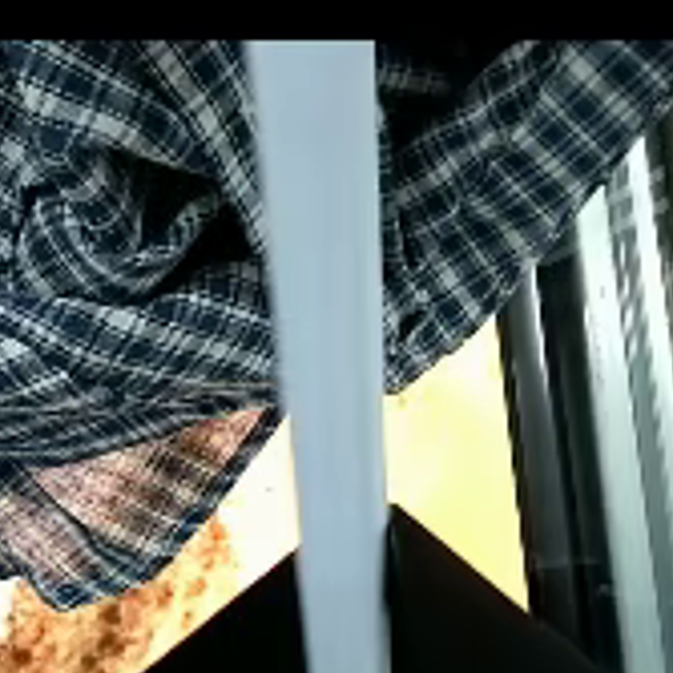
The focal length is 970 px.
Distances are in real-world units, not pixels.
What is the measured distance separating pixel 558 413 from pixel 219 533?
0.415 ft

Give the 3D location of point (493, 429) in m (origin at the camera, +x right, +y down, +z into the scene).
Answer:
(0.055, 0.032, 0.337)

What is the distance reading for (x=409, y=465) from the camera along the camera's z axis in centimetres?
32.9

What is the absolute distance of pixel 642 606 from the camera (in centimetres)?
34.3

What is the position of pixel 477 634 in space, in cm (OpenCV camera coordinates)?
(1.7, 3.7, 11.7)

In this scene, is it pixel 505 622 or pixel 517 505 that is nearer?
pixel 505 622

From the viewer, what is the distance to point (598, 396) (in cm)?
34.3

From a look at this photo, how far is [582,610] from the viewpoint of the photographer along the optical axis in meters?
0.344

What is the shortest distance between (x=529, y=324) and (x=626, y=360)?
3.8cm

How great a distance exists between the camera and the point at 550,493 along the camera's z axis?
34.1 cm

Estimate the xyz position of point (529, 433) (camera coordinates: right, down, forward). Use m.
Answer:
(0.068, 0.034, 0.340)

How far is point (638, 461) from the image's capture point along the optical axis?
34.4 centimetres

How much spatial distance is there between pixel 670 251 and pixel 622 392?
53mm

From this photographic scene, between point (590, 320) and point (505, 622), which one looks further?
point (590, 320)

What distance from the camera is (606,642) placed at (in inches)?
13.58

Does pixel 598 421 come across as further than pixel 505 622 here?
Yes

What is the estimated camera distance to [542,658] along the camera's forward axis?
10.9 cm

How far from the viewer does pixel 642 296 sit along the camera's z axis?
34.3cm

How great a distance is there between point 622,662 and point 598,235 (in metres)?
0.155

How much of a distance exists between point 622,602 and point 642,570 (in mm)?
14

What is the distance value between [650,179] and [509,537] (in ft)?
0.447
